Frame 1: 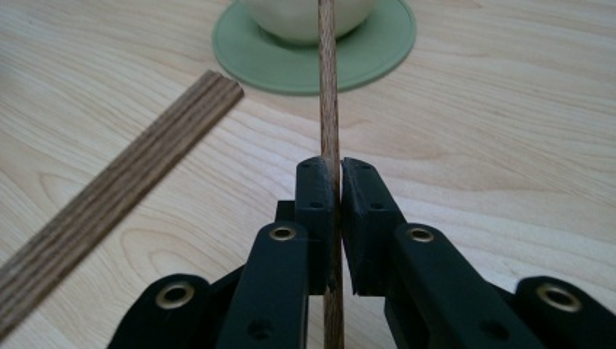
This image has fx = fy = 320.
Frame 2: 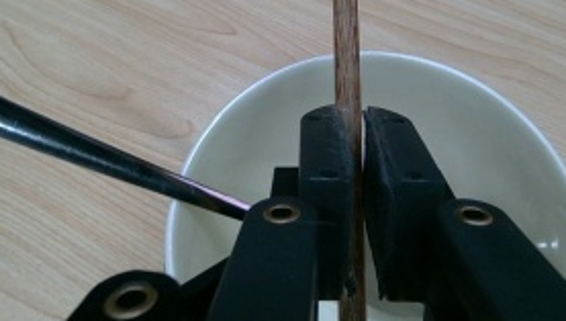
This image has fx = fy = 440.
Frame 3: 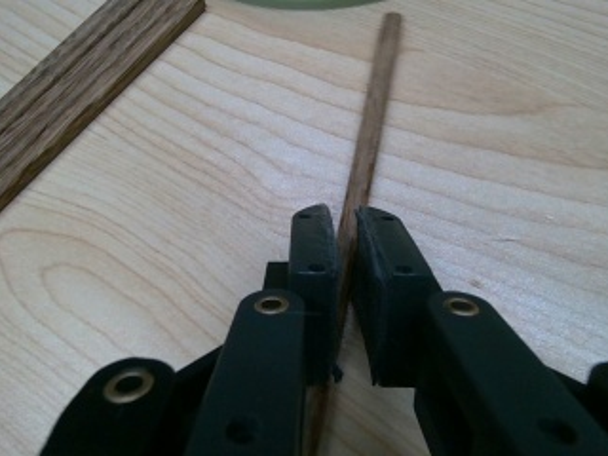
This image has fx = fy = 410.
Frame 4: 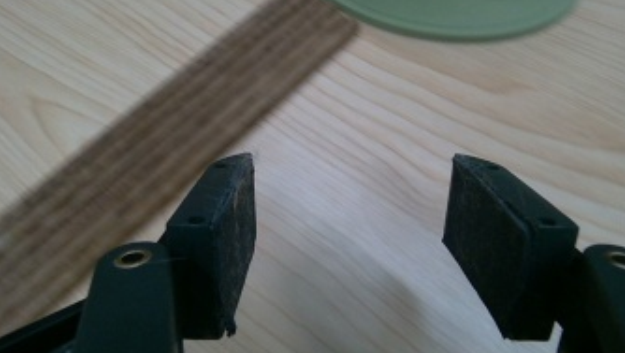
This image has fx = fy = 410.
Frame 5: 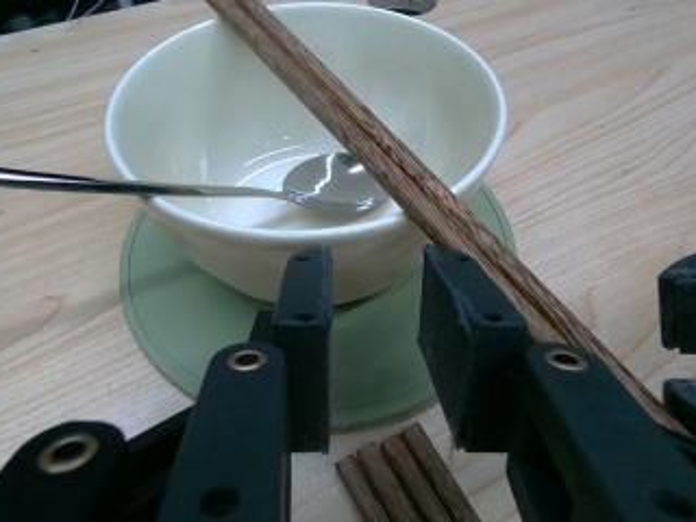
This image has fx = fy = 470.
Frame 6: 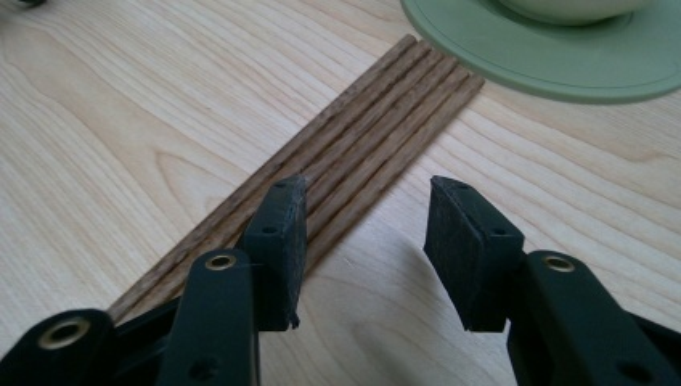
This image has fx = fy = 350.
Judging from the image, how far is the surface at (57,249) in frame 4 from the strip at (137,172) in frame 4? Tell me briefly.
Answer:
My estimate is 1.3 inches.
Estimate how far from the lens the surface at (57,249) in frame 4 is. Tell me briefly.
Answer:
It's roughly 4.9 inches from the lens.
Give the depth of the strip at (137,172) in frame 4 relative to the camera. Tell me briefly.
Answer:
About 5.4 inches.
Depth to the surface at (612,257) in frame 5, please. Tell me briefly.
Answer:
I'd estimate 8.5 inches.
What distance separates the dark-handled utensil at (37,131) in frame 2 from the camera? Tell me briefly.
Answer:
The depth is 4.5 inches.
